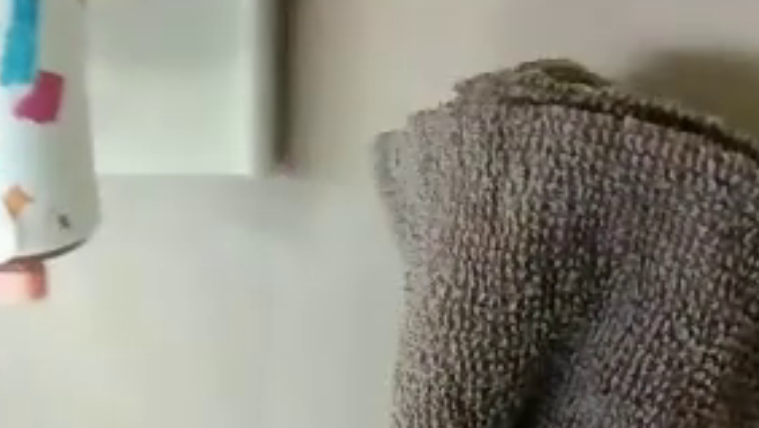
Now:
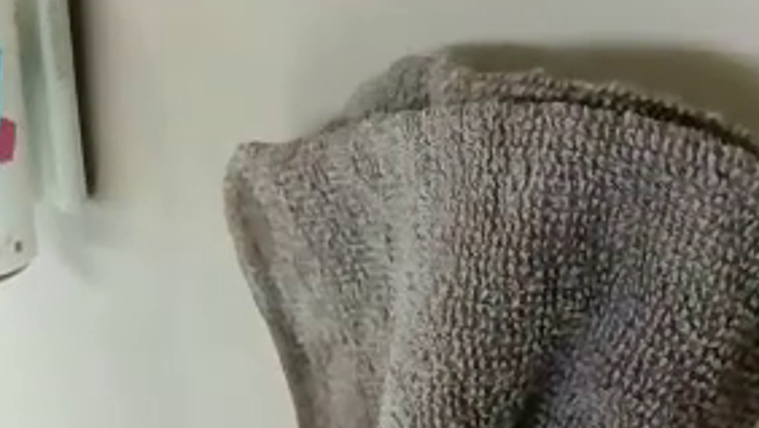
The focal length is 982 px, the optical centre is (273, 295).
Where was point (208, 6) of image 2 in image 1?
out of view
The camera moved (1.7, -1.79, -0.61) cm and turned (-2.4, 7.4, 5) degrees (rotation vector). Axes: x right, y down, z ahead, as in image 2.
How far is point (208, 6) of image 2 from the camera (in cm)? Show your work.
In image 1: out of view, so can't triangulate
Estimated depth ≈ 23.2 cm
